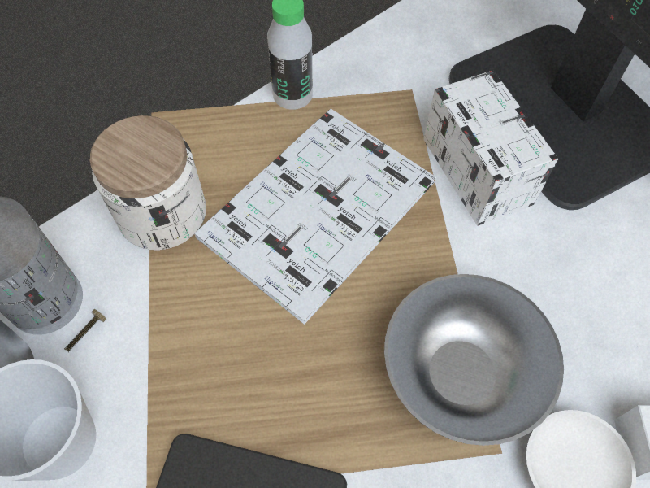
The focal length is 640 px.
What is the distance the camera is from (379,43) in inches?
29.84

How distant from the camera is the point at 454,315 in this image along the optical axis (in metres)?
0.574

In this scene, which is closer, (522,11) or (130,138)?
(130,138)

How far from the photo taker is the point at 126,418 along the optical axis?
0.542 metres

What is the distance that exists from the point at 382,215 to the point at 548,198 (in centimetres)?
17.2

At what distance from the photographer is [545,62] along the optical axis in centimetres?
73.1

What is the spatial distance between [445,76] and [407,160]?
13.7 cm

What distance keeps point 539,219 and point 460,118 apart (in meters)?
0.133

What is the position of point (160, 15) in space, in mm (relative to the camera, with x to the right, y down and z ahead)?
(-531, -736, 2074)

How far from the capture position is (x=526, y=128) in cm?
59.5

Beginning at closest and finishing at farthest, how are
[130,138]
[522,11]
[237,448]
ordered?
[237,448], [130,138], [522,11]

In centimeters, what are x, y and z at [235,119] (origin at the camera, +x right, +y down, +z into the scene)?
(-9.8, -13.5, 69.9)

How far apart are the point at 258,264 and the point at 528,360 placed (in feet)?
0.836

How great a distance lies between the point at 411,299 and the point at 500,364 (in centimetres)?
10.0

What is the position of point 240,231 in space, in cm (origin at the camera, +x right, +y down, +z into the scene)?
(-8.2, -1.2, 62.0)

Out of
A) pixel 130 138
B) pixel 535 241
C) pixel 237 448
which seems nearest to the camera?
pixel 237 448

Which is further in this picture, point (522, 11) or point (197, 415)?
point (522, 11)

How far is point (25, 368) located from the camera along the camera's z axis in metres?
0.488

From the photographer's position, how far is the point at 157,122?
565 mm

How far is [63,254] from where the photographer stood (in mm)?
618

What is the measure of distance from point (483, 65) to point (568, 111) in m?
0.107

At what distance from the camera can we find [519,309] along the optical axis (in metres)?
0.551

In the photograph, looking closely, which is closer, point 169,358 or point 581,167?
point 169,358
